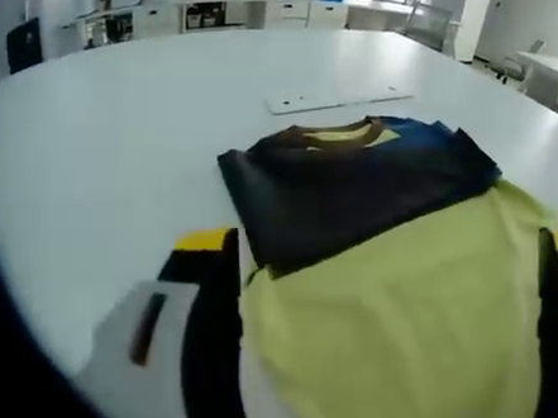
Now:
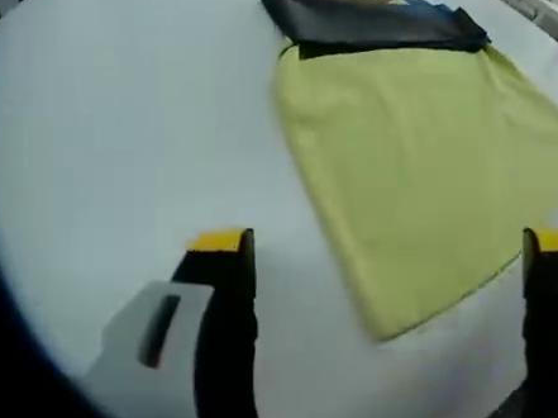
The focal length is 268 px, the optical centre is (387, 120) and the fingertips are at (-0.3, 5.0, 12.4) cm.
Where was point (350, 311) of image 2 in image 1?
out of view
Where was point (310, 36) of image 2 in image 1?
[280, 245]
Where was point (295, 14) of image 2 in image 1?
[259, 204]
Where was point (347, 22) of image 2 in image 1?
[326, 200]
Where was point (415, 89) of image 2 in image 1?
[419, 296]
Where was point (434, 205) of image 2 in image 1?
out of view
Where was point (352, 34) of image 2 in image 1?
[334, 224]
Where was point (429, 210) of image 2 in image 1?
out of view
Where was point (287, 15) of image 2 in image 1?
[250, 207]
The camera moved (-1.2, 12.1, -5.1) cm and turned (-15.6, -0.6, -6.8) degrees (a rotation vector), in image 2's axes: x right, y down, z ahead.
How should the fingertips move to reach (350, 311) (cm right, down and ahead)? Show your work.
Match in image 1: out of view, so can't triangulate
Depth ~ 11.5 cm
Right of the camera ~ -2.0 cm
Down from the camera ~ 10.2 cm
Offset = (right, down, depth) - fingertips = (-2.0, 10.2, 11.5) - (-0.3, 5.0, 12.4) = (-1.7, 5.2, -0.9) cm
Between the fingers? no
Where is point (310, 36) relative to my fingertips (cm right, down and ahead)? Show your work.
Match in image 1: (280, 245)
Lens distortion: too large to triangulate
Depth ~ 25.7 cm
Right of the camera ~ -7.9 cm
Down from the camera ~ -8.7 cm
Offset = (right, down, depth) - fingertips = (-7.9, -8.7, 25.7) - (-0.3, 5.0, 12.4) = (-7.6, -13.7, 13.3) cm
Between the fingers? no
